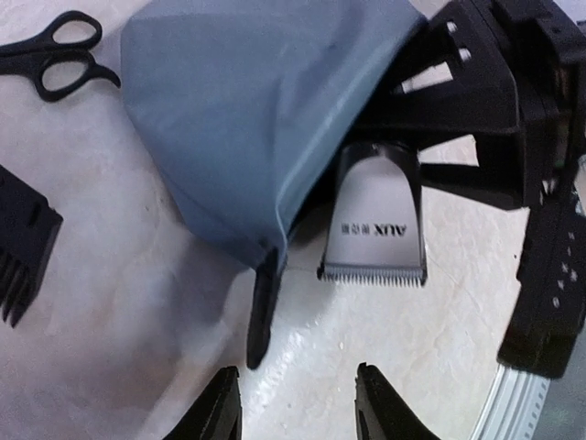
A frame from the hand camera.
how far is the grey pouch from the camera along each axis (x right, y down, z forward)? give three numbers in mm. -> (-15, -42, 100)
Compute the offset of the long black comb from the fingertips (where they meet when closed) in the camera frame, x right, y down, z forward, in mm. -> (-94, -50, -7)
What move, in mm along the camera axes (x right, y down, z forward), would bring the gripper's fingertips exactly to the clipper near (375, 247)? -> (30, -41, 28)
